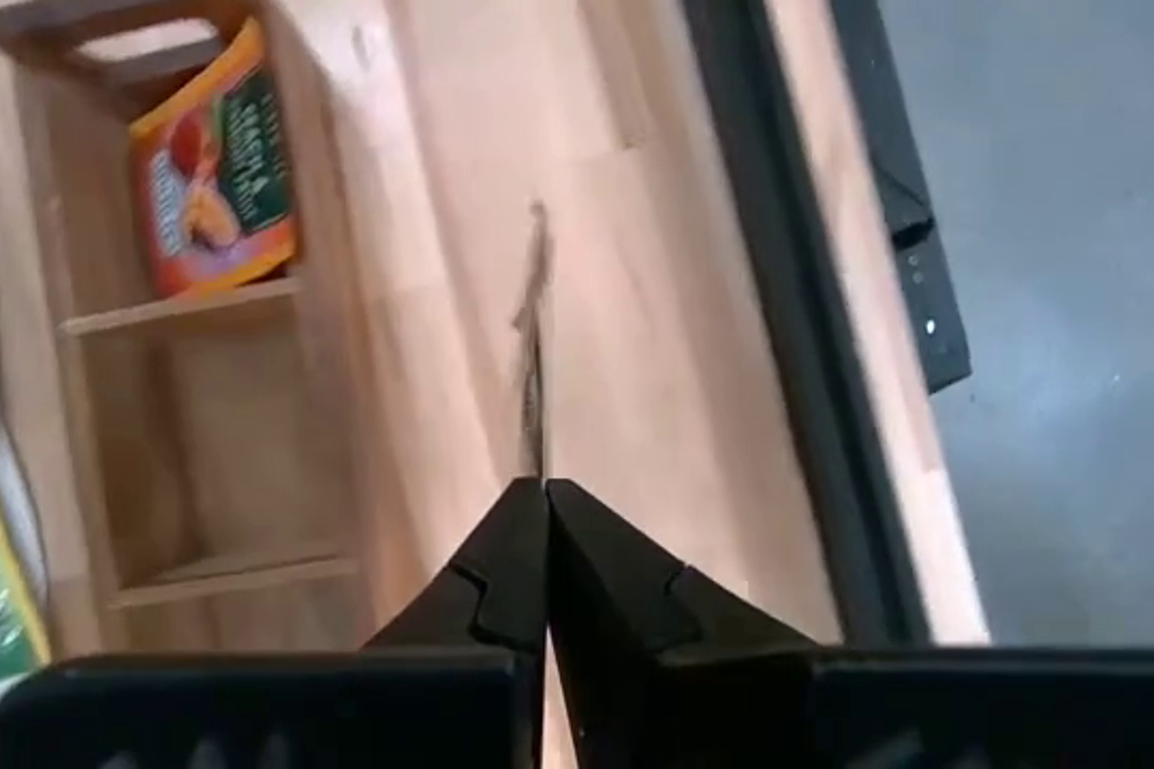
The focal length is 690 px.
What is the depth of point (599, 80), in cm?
23.1
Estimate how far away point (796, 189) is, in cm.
20.8
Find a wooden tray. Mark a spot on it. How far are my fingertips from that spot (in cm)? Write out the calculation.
Where the fingertips would meet: pixel (553, 505), depth ≈ 10.9 cm
Wooden tray: pixel (291, 406), depth ≈ 22.9 cm
Forward = object depth - fingertip depth = 22.9 - 10.9 = 12.0 cm
Right of the fingertips ≈ -7.5 cm
Down from the fingertips ≈ -1.2 cm
Distance = √(forward² + right² + down²) = √(12.0² + (-7.5)² + (-1.2)²) = 14.2 cm
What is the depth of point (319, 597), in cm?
22.8
